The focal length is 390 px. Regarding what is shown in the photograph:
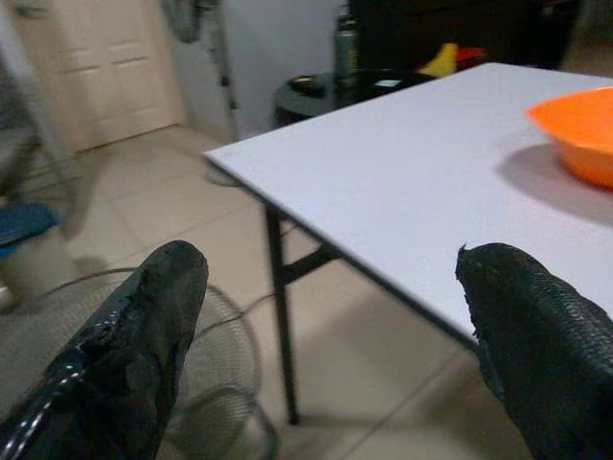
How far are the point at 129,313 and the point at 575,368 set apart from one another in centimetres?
7.3

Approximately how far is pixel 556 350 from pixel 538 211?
348mm

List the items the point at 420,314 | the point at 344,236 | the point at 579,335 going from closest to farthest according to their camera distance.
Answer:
the point at 579,335
the point at 420,314
the point at 344,236

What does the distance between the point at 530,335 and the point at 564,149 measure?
38.5 centimetres

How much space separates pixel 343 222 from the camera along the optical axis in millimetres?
372

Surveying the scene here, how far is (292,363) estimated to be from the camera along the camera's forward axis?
2.482 feet

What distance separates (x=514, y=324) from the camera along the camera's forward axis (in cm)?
7.5

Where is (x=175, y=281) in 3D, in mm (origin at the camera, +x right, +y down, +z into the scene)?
(-28, 12, 83)

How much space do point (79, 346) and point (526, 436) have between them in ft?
0.265

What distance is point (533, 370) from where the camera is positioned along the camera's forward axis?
0.071 metres

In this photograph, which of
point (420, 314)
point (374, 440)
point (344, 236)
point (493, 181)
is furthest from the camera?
point (374, 440)

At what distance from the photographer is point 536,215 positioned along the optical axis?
1.178 ft

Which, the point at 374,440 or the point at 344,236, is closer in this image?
the point at 344,236

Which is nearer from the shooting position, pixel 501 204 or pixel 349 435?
pixel 501 204

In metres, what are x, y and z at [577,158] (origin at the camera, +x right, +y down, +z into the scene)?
(0.259, -0.064, 0.375)

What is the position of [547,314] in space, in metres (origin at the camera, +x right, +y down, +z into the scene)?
(0.042, 0.016, 0.069)

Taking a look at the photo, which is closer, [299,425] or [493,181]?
[493,181]

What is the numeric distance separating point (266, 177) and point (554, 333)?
411mm

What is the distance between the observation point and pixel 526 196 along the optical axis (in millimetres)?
386

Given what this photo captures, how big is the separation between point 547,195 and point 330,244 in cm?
22.4

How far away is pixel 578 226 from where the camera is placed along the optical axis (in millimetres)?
342

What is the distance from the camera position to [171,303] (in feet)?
0.260

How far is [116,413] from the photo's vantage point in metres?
0.060
